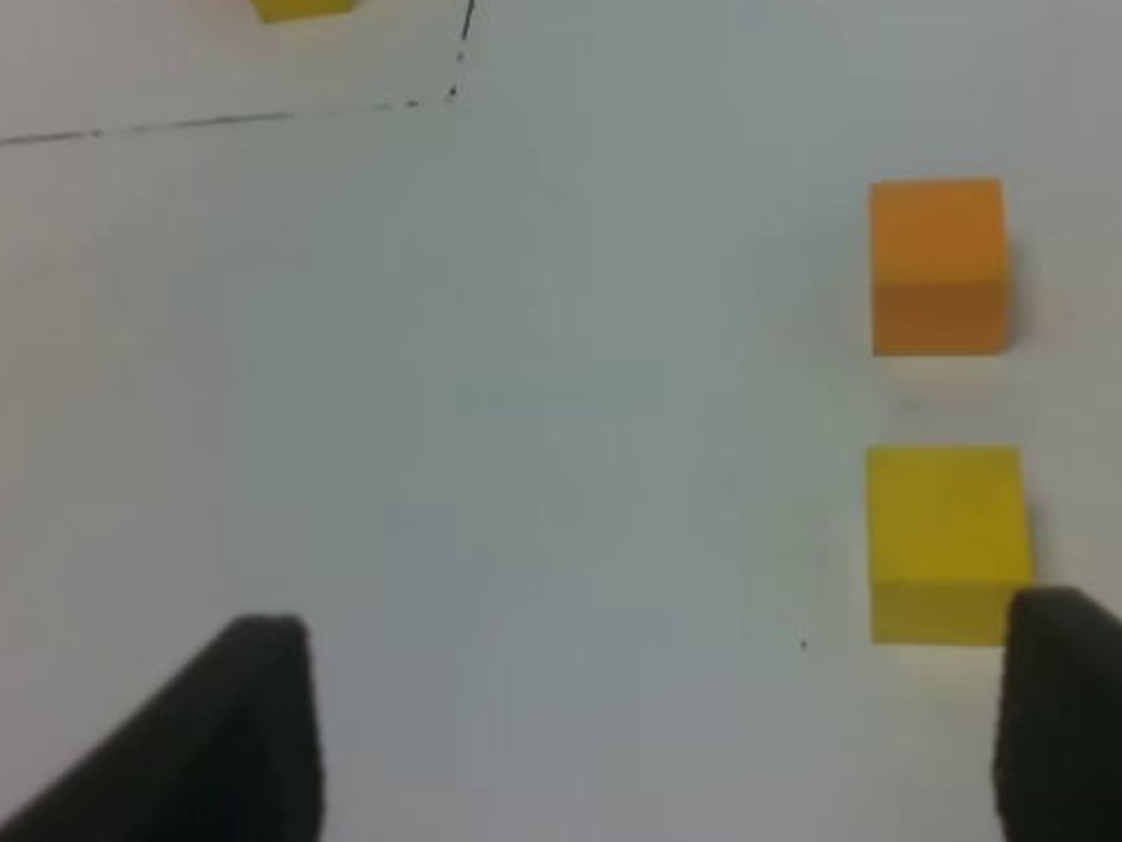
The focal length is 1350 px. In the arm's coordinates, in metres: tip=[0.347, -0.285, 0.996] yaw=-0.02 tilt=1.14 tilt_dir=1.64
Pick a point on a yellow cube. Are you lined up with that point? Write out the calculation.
Yellow cube: at (951, 542)
Going straight down, the gripper lands: below the image
Error right in the image ≈ 0.058 m
Error up in the image ≈ 0.135 m
Image right, in the arm's axes = (cos(yaw), sin(yaw)) = (cos(-0.02), sin(-0.02)) = (1.000, -0.020)
Image up, in the arm's axes = (-sin(yaw), cos(yaw)) = (0.020, 1.000)
Move = error right × image right + error up × image up = 0.058 × (1.000, -0.020) + 0.135 × (0.020, 1.000) = (0.061, 0.134) m
Goal = tip + move = (0.347, -0.285) + (0.061, 0.134) = (0.408, -0.151) m
Distance to move = √(0.061² + 0.134²) = 0.147 m
Lined up (within 0.02 m)? 0.147 ≥ 0.02, so no
